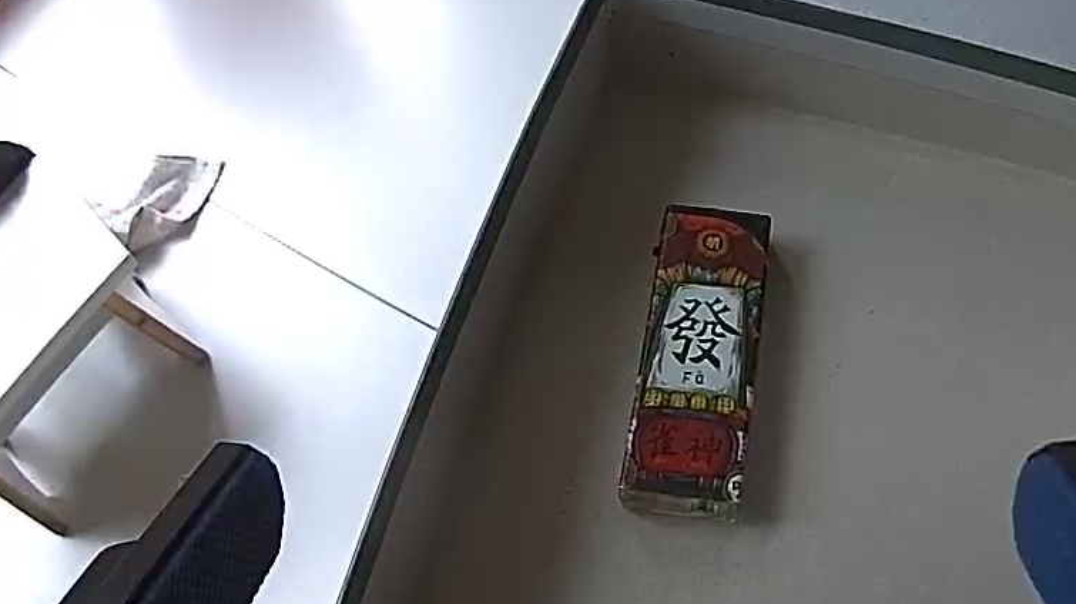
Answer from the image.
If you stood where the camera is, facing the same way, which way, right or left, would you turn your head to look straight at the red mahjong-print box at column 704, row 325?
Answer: right
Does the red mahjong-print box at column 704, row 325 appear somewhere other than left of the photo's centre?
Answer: yes
